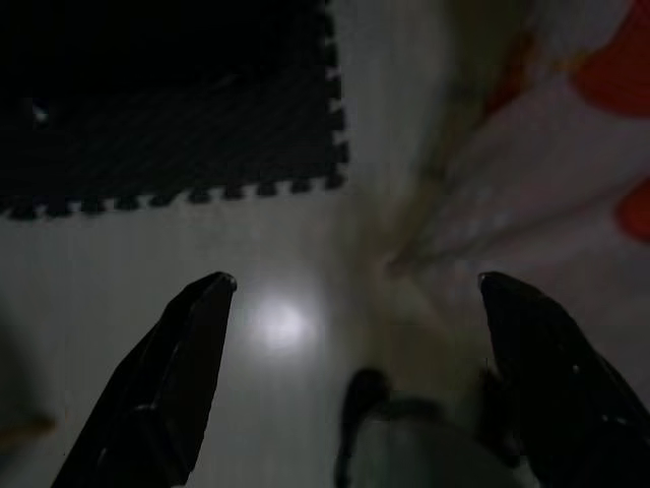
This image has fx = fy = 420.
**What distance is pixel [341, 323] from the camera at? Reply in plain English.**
Roughly 67.2 cm.

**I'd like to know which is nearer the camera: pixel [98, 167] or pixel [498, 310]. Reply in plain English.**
Pixel [498, 310] sits closer.

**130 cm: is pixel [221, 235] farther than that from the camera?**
no

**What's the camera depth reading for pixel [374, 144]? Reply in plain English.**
It's roughly 71.7 cm from the lens.

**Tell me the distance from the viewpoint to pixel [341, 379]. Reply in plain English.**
Somewhere near 66.2 cm.

